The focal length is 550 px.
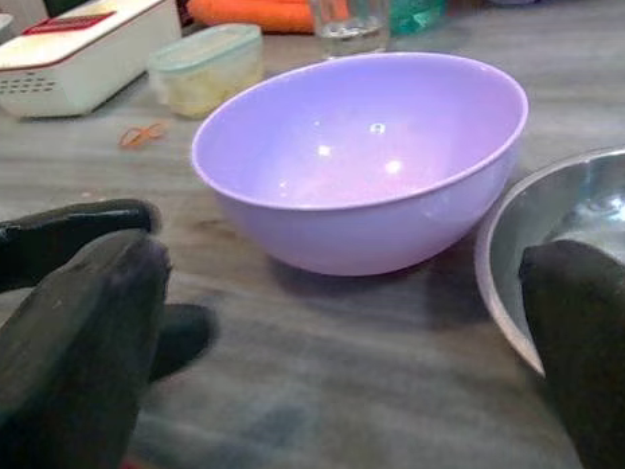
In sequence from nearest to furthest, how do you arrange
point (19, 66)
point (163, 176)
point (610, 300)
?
1. point (610, 300)
2. point (163, 176)
3. point (19, 66)

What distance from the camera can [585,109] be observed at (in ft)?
1.08

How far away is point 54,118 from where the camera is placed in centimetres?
52.5

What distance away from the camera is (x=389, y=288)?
0.23m

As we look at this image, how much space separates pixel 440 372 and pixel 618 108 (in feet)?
0.74

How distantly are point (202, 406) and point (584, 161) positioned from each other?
17.9cm

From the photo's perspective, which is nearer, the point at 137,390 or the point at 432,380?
the point at 137,390

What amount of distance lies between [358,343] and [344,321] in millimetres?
14

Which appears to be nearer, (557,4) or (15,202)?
(15,202)

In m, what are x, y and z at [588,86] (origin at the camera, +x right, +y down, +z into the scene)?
(0.181, -0.097, 0.352)

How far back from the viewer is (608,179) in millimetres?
218

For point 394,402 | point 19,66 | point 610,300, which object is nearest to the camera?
point 610,300

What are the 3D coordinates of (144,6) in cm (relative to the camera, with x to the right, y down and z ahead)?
(-16.1, -21.8, 52.2)

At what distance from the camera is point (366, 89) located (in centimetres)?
29.0

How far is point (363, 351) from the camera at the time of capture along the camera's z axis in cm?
20.9

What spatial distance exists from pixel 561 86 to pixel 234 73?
234mm

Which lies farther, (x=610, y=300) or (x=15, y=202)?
(x=15, y=202)

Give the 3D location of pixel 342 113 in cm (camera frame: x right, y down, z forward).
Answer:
(1.6, -6.5, 29.1)

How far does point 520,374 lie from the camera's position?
7.30 inches

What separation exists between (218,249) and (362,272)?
0.330 feet

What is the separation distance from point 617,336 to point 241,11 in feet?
2.02

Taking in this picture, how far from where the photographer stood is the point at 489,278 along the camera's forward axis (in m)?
0.18

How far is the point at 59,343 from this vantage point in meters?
0.06
